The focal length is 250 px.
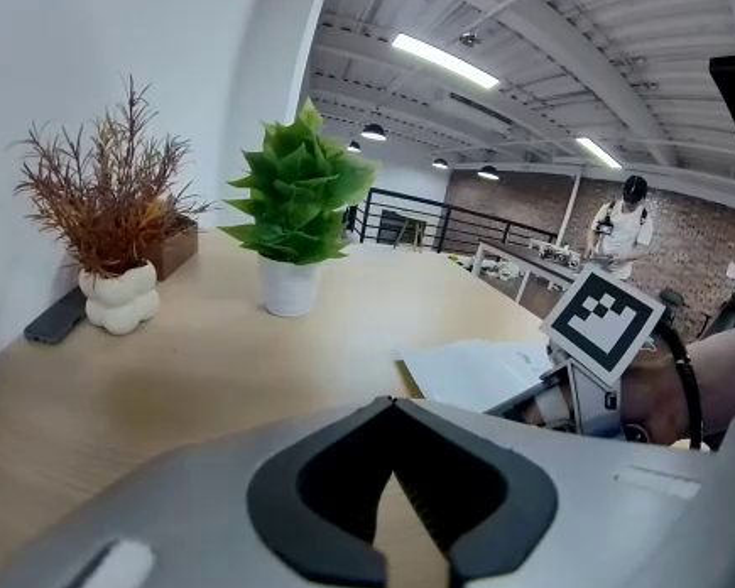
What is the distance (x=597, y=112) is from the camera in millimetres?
2251

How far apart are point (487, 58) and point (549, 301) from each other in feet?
11.302

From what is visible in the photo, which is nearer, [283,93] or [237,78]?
[237,78]

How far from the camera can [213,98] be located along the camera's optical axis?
0.743m

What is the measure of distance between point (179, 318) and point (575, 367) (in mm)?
454

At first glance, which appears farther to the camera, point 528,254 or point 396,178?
point 396,178

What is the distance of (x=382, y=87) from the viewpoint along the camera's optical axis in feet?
12.623

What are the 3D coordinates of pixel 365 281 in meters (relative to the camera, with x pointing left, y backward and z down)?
(0.004, -0.600, -0.030)

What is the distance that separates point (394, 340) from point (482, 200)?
556.8cm

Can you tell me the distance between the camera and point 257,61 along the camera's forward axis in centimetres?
89.9

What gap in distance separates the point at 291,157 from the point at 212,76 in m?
0.883

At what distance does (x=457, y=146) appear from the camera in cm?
478.9

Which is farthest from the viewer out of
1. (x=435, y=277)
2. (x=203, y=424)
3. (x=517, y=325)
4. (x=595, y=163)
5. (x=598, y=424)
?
(x=595, y=163)

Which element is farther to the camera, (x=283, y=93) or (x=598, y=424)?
(x=283, y=93)

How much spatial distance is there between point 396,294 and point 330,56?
14.824ft

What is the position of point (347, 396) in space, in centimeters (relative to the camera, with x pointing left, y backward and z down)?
(2.3, -27.6, 11.5)

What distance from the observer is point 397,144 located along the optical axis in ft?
16.098

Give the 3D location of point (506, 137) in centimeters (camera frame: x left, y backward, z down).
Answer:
(-283.0, -421.5, -321.2)

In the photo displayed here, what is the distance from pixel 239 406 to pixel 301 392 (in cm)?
6.6

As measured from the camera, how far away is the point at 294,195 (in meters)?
0.305

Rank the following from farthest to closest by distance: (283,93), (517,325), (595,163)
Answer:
(595,163) → (283,93) → (517,325)

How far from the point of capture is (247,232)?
33.2 cm

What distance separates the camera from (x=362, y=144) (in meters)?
4.977
